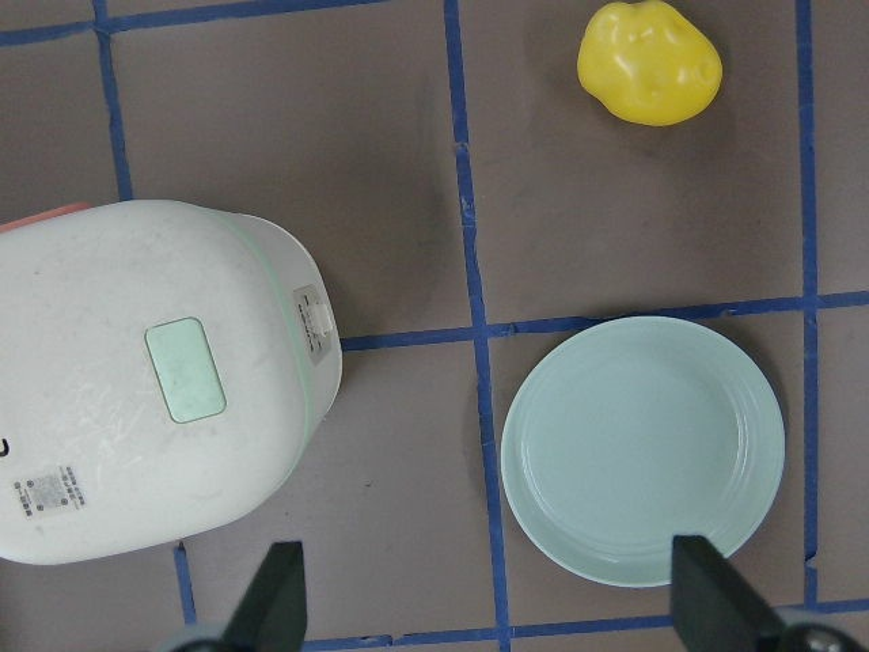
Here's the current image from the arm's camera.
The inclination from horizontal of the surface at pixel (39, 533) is 10 deg.
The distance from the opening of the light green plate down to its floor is 0.6 inches.
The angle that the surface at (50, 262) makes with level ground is 11 deg.
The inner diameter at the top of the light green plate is 7.4 inches.
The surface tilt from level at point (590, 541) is 16 deg.
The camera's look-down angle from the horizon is 81 deg.
